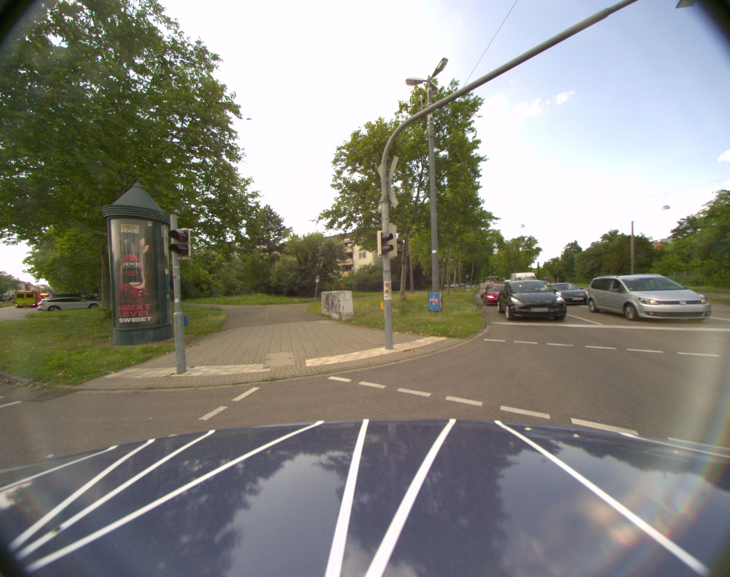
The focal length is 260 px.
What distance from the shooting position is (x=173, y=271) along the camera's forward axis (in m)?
5.13

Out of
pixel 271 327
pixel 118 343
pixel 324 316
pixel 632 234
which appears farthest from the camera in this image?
pixel 632 234

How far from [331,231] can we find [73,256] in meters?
30.3

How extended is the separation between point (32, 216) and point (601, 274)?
258 feet

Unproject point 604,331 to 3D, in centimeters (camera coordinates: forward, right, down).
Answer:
(804, 748, 126)

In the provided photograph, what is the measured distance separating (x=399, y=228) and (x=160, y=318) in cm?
1080

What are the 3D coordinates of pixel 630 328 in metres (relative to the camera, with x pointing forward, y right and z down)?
(8.20, 8.45, 1.20)

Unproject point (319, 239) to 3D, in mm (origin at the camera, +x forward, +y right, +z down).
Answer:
(31404, -5715, -6333)

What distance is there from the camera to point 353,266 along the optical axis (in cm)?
5759

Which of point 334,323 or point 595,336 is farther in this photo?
point 334,323

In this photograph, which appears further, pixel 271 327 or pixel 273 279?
pixel 273 279

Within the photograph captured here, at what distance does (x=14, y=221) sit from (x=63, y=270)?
16.2 metres

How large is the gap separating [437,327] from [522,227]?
2763cm

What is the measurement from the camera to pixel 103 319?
50.4 ft

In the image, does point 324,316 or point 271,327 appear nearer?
point 271,327

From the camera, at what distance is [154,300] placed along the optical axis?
27.7 ft

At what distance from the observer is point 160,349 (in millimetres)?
8178

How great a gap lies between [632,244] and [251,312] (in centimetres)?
6244

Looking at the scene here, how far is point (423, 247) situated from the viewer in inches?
994

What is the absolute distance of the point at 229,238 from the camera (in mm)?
17174

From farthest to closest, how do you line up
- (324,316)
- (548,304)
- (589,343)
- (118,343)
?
1. (324,316)
2. (548,304)
3. (118,343)
4. (589,343)

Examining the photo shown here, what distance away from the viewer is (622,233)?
51.1m

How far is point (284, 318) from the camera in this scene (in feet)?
50.4
